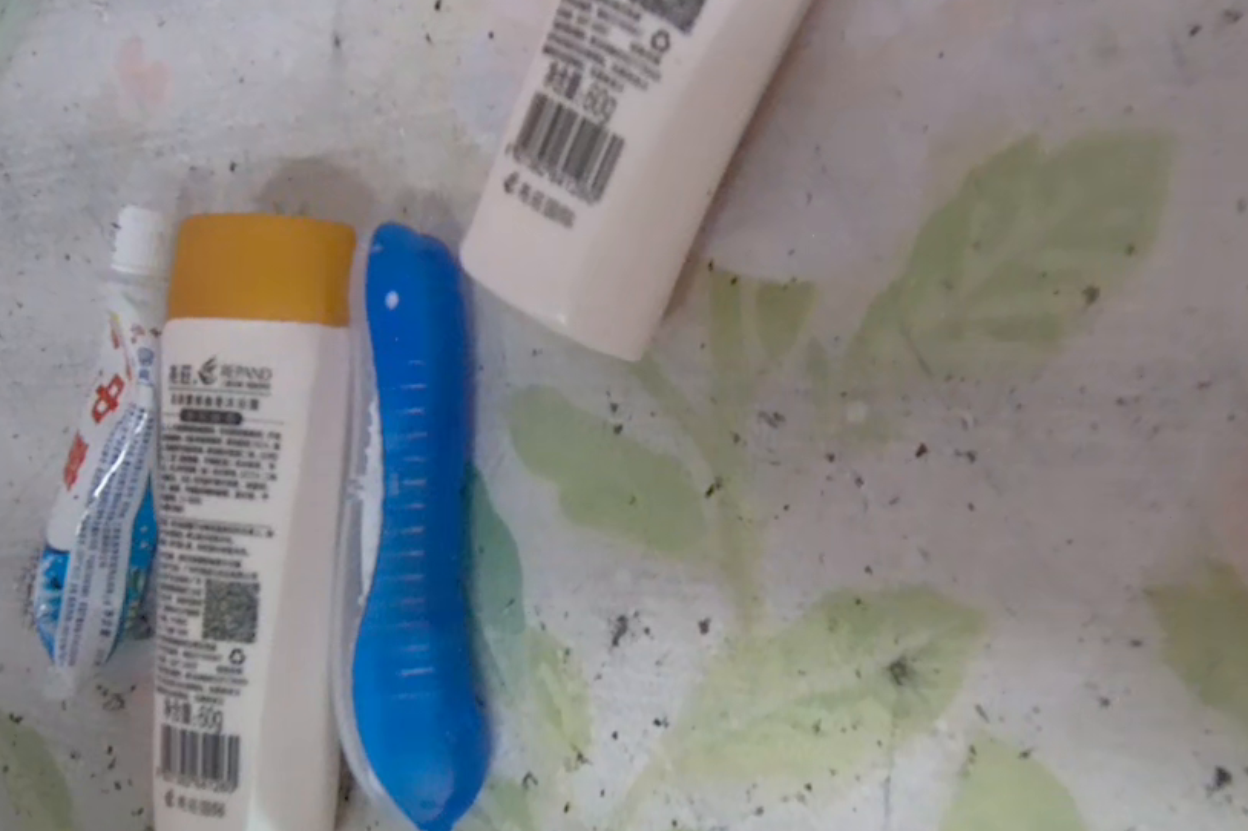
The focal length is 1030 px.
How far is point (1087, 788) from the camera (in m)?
0.16
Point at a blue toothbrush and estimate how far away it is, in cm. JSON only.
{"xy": [419, 709], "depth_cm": 19.0}
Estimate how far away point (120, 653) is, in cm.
24.0
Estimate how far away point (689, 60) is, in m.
0.15
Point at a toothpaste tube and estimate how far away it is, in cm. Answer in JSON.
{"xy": [101, 523], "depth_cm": 22.0}
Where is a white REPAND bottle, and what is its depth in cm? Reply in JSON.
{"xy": [255, 345], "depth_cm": 19.1}
